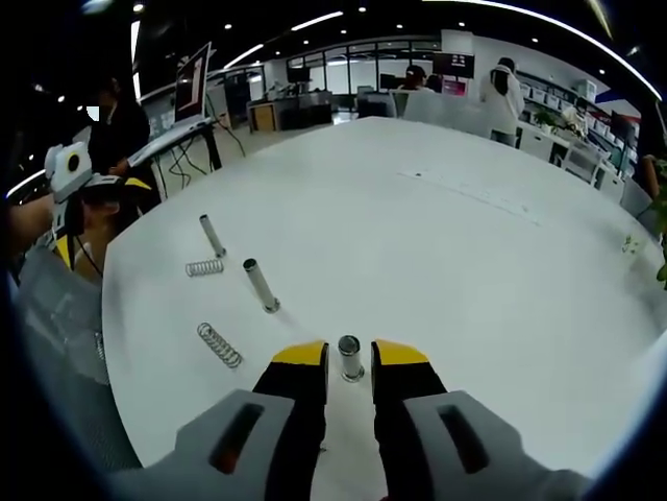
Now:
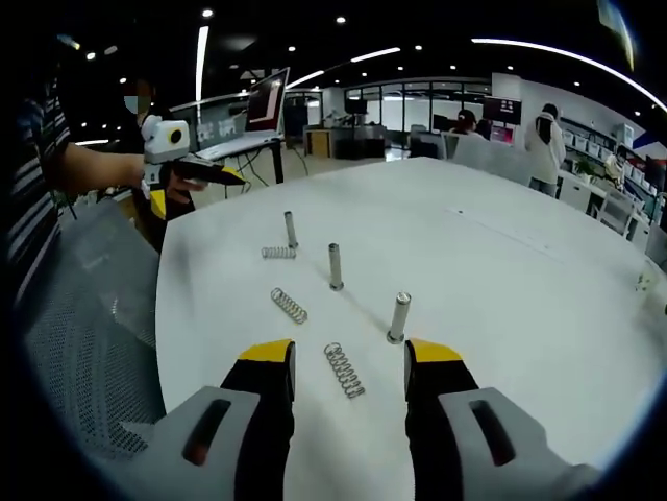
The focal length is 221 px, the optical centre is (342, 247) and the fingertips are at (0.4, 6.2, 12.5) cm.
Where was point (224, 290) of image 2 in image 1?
[154, 329]
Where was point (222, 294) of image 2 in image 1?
[153, 335]
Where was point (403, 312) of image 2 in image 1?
[353, 360]
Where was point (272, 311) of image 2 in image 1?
[203, 352]
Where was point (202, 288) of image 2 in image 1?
[134, 329]
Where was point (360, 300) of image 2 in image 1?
[301, 320]
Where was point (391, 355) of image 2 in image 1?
[348, 391]
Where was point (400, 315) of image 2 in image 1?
[350, 363]
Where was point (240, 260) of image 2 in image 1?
[166, 284]
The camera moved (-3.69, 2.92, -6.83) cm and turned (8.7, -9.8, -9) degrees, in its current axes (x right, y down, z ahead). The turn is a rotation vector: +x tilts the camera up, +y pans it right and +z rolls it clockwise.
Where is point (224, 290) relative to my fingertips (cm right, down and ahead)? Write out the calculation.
Same point in image 1: (154, 329)
Lens distortion: too large to triangulate
Estimated depth ≈ 25.8 cm
Right of the camera ≈ -15.6 cm
Down from the camera ≈ 5.7 cm
From the fingertips = (right, down, depth) − fingertips = (-15.6, 5.7, 25.8) − (0.4, 6.2, 12.5) = (-16.0, -0.5, 13.3) cm
Would closing now pinch that exact spot? no
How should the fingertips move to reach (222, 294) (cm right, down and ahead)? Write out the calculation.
Same point in image 1: (153, 335)
Lens distortion: too large to triangulate
Estimated depth ≈ 25.1 cm
Right of the camera ≈ -15.5 cm
Down from the camera ≈ 6.1 cm
From the fingertips = (right, down, depth) − fingertips = (-15.5, 6.1, 25.1) − (0.4, 6.2, 12.5) = (-15.9, -0.1, 12.6) cm
Would closing now pinch that exact spot? no
